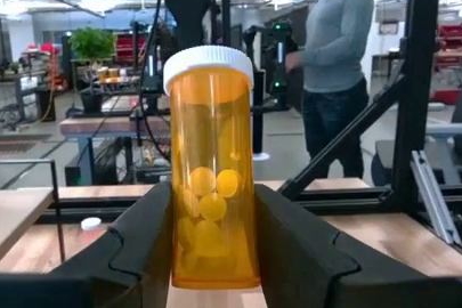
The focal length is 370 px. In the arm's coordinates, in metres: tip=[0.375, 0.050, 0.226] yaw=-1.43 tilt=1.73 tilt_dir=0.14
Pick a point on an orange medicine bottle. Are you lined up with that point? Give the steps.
Orange medicine bottle: pixel (212, 175)
Going straight down, the gripper lands at: (218, 202)
Error right in the image ≈ -0.003 m
Error up in the image ≈ -0.011 m, ignoring height (the point only appears above the landing spot because of the viewpoint)
Image right, in the arm's axes = (cos(yaw), sin(yaw)) = (cos(-1.43), sin(-1.43)) = (0.140, -0.990)
Image up, in the arm's axes = (-sin(yaw), cos(yaw)) = (0.990, 0.140)
Move = error right · image right + error up · image up = -0.003 · (0.140, -0.990) + (-0.011) · (0.990, 0.140) = (-0.011, 0.001) m
Goal = tip + move = (0.375, 0.050) + (-0.011, 0.001) = (0.364, 0.051) m
Length of the move = √((-0.011)² + 0.001²) = 0.011 m
Lined up (within 0.02 m)? 0.011 < 0.02, so yes
